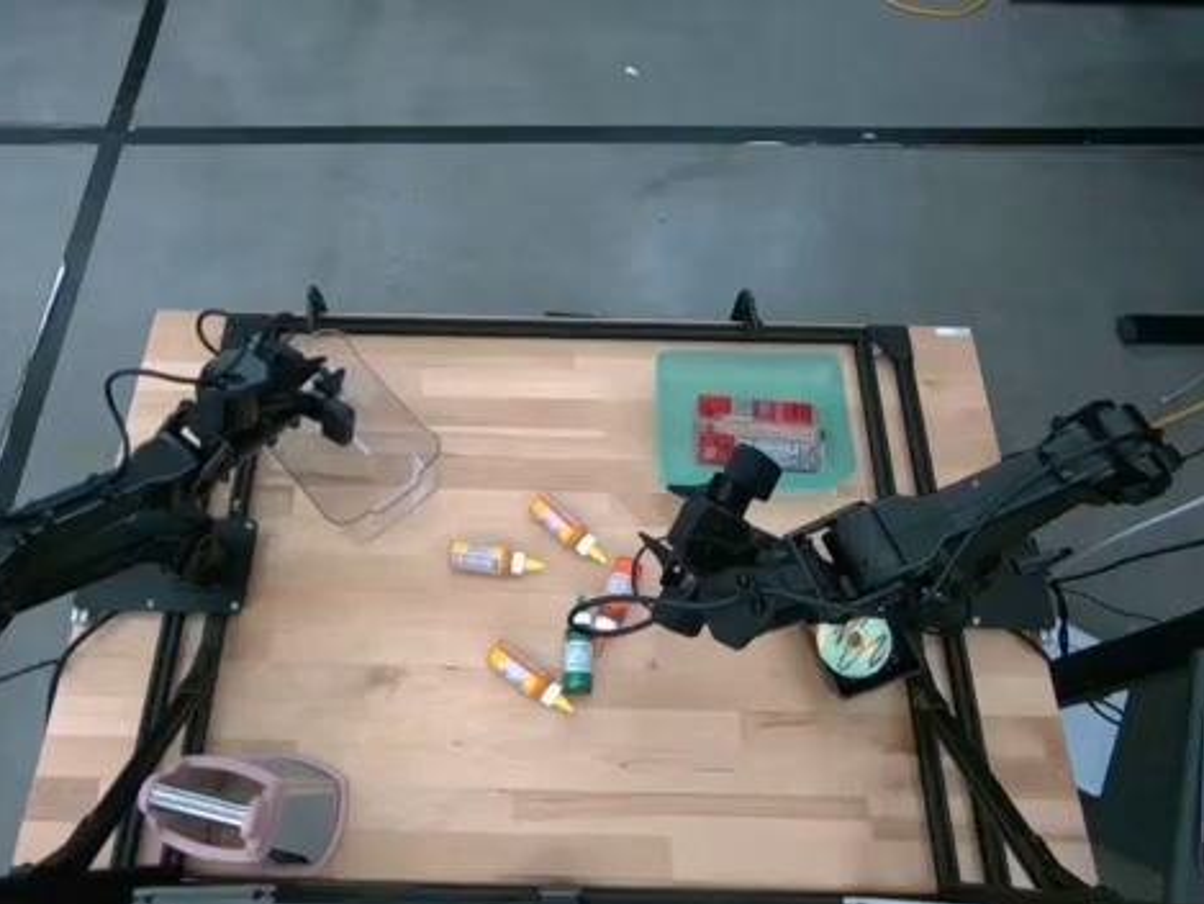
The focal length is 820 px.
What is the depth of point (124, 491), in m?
0.803
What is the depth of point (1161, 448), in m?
0.676
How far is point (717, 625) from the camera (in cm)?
65.5
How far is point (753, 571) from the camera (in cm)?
64.3
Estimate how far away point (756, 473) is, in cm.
75.3
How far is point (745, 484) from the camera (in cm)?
75.2
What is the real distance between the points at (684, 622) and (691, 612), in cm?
1.2
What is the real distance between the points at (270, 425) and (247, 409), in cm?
6.6
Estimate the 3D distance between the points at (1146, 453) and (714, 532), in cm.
35.8
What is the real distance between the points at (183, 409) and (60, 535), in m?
0.182
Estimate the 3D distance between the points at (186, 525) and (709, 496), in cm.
57.0
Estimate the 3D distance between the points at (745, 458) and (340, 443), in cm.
48.5
